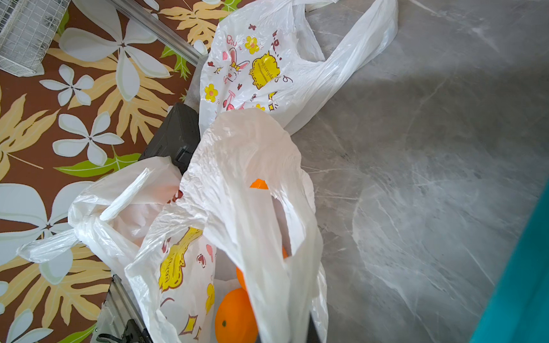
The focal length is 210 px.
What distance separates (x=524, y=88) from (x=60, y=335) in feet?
3.507

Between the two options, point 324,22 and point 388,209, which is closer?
point 388,209

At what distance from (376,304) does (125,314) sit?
657 millimetres

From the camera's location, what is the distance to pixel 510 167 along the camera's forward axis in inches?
7.62

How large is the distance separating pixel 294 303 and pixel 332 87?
1.013ft

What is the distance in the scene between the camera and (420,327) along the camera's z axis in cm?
21.0

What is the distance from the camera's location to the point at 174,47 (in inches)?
29.01

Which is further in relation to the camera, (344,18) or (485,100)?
(344,18)

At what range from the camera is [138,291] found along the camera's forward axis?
0.188 m

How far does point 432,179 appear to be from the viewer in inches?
9.13

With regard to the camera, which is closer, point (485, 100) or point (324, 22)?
point (485, 100)

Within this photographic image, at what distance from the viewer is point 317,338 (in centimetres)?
6.2

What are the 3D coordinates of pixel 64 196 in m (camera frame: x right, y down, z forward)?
(-0.556, 0.061, 0.601)

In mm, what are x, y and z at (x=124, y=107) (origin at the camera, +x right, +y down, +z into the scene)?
(-452, -183, 668)

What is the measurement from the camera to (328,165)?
31.9cm

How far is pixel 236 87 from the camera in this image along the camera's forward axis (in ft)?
1.659

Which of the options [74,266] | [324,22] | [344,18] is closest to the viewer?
[344,18]

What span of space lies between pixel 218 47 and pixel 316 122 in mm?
344

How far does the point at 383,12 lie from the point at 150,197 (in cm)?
49.4

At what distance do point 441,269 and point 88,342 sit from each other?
94.4 cm

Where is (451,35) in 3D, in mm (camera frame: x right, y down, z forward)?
(224, -161, 255)

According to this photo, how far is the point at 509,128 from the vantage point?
20.0cm

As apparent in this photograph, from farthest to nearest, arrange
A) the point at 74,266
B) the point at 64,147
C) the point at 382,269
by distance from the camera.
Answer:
the point at 74,266
the point at 64,147
the point at 382,269
